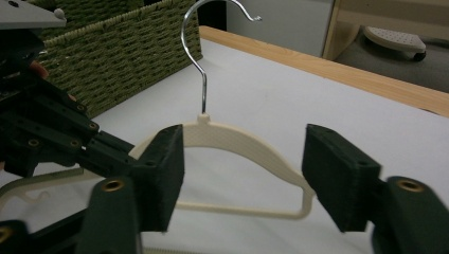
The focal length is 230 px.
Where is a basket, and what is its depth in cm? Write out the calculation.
Pixel: (108, 59)
Endpoints: (111, 18), (139, 90)
Size in the image = sqrt((139 - 111)**2 + (90 - 18)**2) = 77 px
True size ~ 11.3 cm
Depth = focal length * true size / size in the image = 230 * 11.3 / 77 = 33.8 cm
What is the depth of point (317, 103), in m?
0.330
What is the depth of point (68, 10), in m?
0.465
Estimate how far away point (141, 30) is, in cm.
33.9
